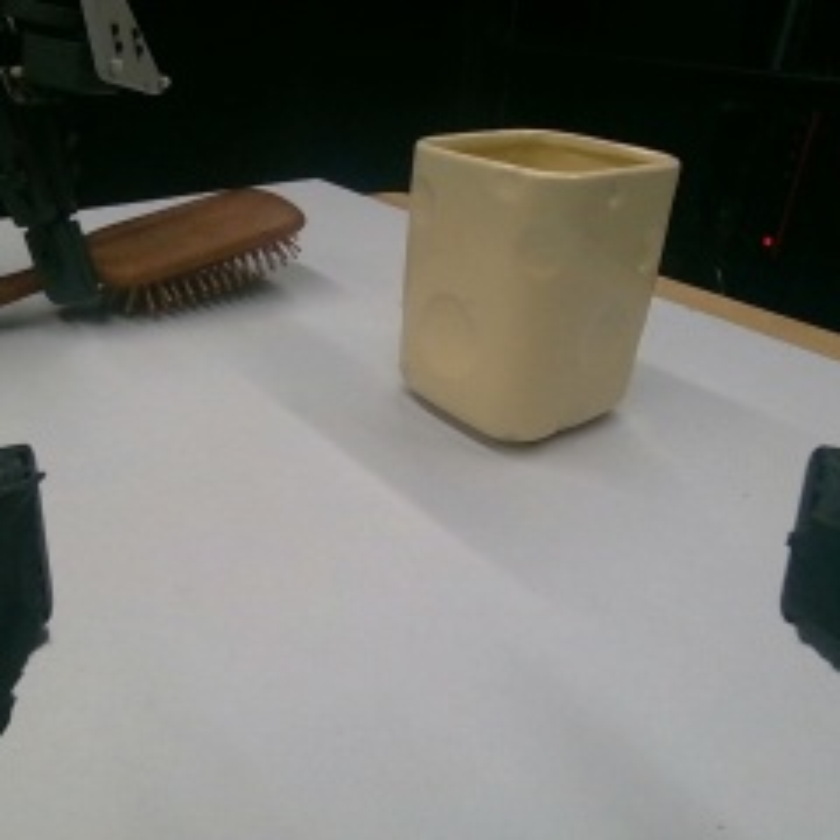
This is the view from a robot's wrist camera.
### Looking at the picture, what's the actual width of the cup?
~10 cm

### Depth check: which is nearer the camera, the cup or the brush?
the cup

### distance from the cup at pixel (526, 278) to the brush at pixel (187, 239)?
~22 cm

